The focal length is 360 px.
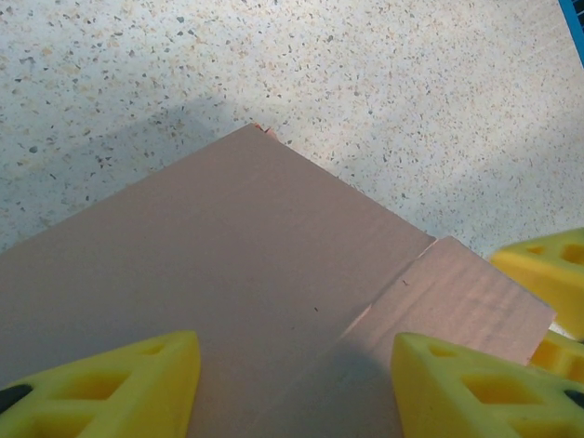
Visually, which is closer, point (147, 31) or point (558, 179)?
point (147, 31)

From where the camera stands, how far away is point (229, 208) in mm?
138

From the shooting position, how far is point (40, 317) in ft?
0.352

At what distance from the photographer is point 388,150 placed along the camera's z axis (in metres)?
0.276

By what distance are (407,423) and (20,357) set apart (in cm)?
10.4

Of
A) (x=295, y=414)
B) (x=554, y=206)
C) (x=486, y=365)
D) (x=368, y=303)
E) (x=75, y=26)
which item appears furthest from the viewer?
(x=554, y=206)

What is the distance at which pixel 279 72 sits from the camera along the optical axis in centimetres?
23.9

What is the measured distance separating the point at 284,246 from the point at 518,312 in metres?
0.078

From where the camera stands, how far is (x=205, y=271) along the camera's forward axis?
119 mm

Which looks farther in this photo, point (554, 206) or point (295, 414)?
point (554, 206)

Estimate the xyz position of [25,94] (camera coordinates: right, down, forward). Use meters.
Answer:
(-0.126, -0.059, 0.168)

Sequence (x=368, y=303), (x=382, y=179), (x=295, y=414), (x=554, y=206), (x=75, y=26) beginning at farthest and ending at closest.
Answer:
(x=554, y=206) > (x=382, y=179) > (x=75, y=26) > (x=368, y=303) > (x=295, y=414)

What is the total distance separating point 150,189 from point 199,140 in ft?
0.231

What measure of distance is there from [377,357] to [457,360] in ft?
0.103

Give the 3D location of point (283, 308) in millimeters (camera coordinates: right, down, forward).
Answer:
(-3, 27, 110)

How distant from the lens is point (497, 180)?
13.32 inches

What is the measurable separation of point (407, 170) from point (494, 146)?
12.4cm

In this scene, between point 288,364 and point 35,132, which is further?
point 35,132

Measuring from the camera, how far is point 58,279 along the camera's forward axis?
0.116 meters

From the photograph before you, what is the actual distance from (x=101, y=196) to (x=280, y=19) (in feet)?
0.544

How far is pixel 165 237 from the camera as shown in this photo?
128 millimetres

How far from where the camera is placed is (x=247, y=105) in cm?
22.4

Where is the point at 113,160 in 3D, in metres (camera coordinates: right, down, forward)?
(-0.091, -0.030, 0.183)
